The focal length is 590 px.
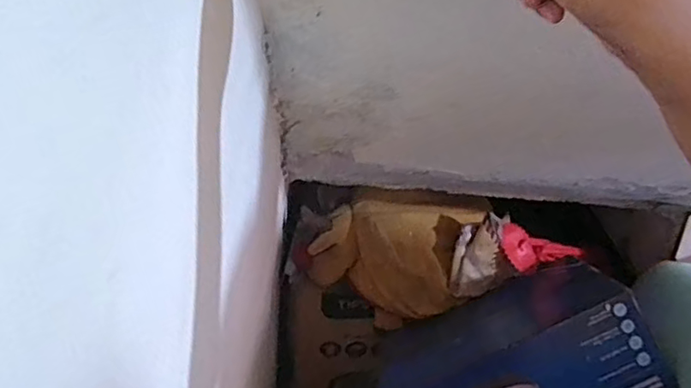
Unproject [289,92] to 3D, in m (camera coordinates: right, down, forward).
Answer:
(-0.063, -0.119, 0.682)

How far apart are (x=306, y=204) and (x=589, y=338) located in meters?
0.59

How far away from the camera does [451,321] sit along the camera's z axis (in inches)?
47.66

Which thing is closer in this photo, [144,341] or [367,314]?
[144,341]

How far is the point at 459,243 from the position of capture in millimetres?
1153

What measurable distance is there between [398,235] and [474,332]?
9.97 inches

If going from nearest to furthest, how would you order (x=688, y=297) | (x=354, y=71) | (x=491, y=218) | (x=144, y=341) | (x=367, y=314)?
1. (x=144, y=341)
2. (x=354, y=71)
3. (x=688, y=297)
4. (x=491, y=218)
5. (x=367, y=314)

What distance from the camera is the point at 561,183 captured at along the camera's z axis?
943 millimetres

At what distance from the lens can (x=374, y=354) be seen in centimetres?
133.7

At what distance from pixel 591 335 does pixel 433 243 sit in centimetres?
35.9

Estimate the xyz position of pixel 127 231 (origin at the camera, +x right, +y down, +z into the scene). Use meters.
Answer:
(-0.096, 0.015, 0.272)

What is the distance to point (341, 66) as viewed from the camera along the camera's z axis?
0.59m

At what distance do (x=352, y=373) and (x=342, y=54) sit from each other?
3.075 ft

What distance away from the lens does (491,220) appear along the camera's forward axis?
3.691 feet

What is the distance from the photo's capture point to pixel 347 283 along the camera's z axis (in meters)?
1.22

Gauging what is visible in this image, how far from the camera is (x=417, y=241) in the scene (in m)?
1.17

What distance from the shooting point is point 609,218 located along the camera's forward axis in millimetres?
1393

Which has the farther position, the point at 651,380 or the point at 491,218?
the point at 491,218

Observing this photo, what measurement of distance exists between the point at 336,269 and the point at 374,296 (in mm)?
95

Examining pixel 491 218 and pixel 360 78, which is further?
pixel 491 218

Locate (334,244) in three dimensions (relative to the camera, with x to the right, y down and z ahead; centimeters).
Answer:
(-1.9, 9.7, 118.9)

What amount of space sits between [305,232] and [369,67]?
0.66m

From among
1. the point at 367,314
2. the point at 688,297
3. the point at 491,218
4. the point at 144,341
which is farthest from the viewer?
the point at 367,314
